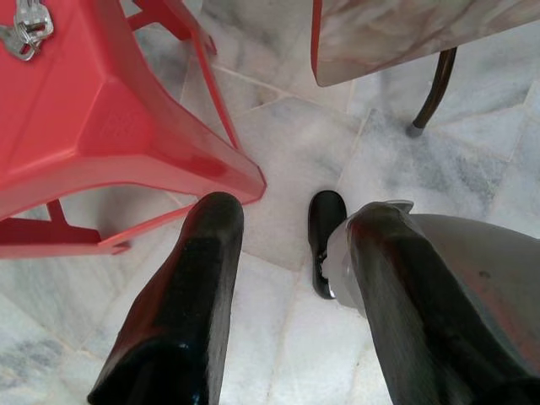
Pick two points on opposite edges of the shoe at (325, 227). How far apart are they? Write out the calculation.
True span ≈ 18.6 cm
Endpoints: (315, 290), (331, 191)
Span in pixels = √((331 - 315)² + (290 - 191)²) = 100 px
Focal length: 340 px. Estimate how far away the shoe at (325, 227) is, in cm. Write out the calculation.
Depth = focal length · true span / span in pixels = 340 · 18.6 / 100 = 63.2 cm
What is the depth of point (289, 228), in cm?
65.3
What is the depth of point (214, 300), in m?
0.06
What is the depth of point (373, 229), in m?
0.09
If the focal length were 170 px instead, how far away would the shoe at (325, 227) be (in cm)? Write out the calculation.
Depth = focal length · true span / span in pixels = 170 · 18.6 / 100 = 31.6 cm
